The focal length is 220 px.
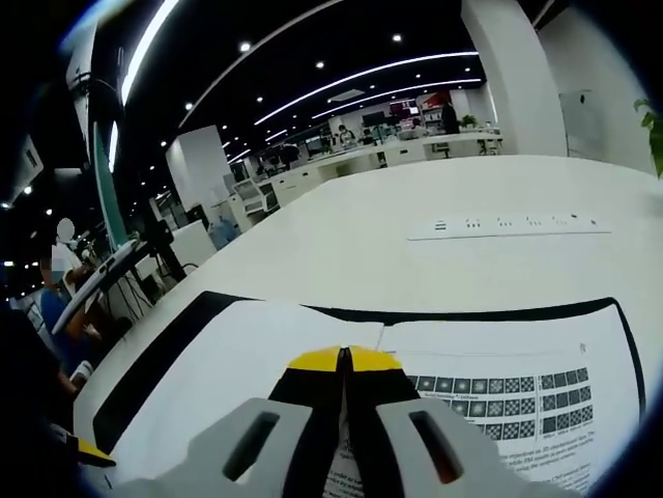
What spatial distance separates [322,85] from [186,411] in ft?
18.097

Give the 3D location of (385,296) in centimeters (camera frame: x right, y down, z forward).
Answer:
(3.7, 3.4, 17.4)

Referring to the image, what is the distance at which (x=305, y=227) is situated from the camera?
0.408 m

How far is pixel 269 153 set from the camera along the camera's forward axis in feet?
15.766

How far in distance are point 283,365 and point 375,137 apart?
19.358 ft

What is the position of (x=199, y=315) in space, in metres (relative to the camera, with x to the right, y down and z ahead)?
(-0.182, 0.079, 0.234)

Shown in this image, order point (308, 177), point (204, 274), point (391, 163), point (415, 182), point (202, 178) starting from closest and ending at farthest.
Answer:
1. point (204, 274)
2. point (415, 182)
3. point (391, 163)
4. point (308, 177)
5. point (202, 178)

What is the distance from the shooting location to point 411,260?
20.5cm

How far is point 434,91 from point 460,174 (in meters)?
6.772

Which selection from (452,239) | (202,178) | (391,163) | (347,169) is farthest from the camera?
(202,178)

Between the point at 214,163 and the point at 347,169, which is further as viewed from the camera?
the point at 214,163

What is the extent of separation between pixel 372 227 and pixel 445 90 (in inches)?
279.37

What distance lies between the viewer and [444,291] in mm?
155

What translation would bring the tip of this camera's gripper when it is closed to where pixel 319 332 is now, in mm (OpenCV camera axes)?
(-19, -6, 24)

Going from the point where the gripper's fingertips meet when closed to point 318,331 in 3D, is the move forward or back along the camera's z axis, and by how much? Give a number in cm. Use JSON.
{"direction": "forward", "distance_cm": 2.6}

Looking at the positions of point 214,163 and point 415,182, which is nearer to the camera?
point 415,182

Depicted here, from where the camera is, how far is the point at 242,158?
16.566 ft

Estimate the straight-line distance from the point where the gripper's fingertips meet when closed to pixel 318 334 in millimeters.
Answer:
30

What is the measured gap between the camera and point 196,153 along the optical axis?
341.5cm

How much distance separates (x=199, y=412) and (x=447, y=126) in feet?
14.854

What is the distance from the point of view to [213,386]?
125 mm

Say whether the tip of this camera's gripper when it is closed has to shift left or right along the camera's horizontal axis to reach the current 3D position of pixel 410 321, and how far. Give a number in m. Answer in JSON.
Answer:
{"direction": "right", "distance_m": 0.045}

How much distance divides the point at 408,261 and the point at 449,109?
4.433 meters

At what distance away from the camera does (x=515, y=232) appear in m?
0.182

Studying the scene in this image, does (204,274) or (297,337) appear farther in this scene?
(204,274)

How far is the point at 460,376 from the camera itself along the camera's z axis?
0.084 m

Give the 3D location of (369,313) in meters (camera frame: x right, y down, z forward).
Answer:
(0.022, 0.045, 0.161)
